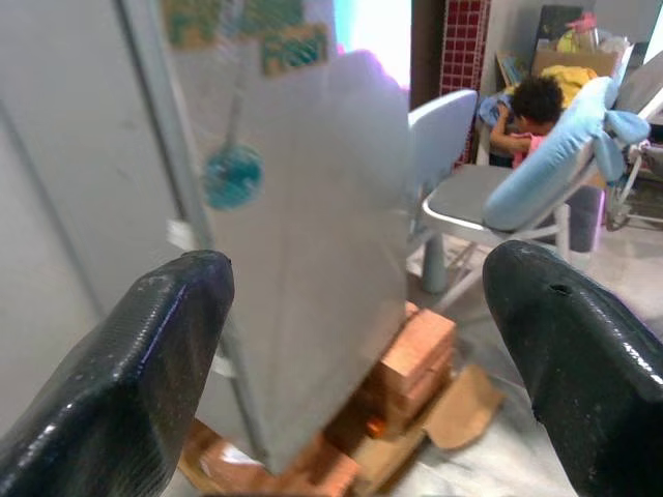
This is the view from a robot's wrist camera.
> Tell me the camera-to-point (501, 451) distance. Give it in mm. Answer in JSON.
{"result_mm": 890}
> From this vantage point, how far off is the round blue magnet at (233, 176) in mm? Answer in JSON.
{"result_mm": 434}
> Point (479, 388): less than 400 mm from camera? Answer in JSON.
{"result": false}
